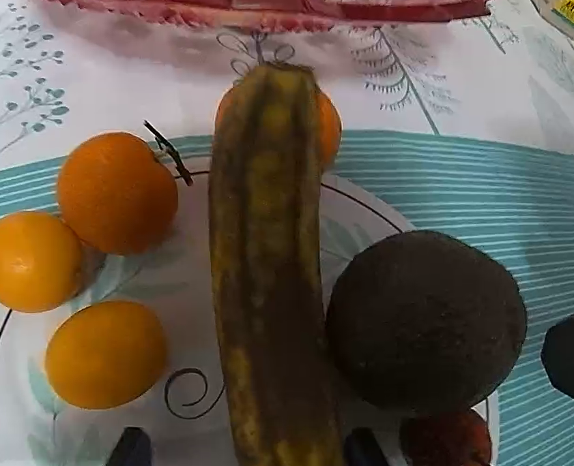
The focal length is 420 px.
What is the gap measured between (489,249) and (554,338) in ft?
0.358

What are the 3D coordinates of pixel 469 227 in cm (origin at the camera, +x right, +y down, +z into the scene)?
(8.5, -0.6, 18.4)

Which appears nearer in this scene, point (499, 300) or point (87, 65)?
point (499, 300)

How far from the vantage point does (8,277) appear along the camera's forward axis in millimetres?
102

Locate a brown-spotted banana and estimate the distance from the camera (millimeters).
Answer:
[278,334], 105 millimeters

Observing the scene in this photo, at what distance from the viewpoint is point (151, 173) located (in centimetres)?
11.9

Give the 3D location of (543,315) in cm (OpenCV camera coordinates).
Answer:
(12.9, 3.3, 17.8)

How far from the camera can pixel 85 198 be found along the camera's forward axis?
0.111 metres

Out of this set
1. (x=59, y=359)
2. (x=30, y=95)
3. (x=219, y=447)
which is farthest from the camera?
(x=30, y=95)

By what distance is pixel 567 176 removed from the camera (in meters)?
0.230

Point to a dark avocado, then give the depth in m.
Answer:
(426,323), 0.102 m

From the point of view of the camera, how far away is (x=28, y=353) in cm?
11.6

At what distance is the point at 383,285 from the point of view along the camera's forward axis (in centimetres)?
10.6

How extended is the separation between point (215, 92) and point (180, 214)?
0.063 m

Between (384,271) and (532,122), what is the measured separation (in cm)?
20.9

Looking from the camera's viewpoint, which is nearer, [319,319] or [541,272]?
[319,319]

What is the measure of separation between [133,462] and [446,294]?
0.296 ft

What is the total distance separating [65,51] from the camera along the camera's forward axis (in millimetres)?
171

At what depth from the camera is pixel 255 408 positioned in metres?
0.099
